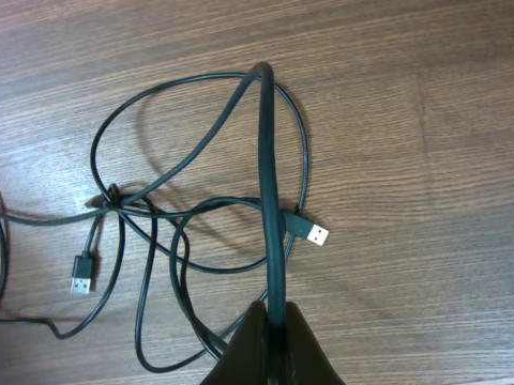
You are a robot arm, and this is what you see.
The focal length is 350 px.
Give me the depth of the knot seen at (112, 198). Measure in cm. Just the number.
27.2
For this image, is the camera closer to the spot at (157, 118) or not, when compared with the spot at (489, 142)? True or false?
false
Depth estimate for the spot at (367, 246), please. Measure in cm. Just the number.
24.4
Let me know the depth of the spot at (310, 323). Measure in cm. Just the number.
25.0
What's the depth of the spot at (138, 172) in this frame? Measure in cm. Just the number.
27.0
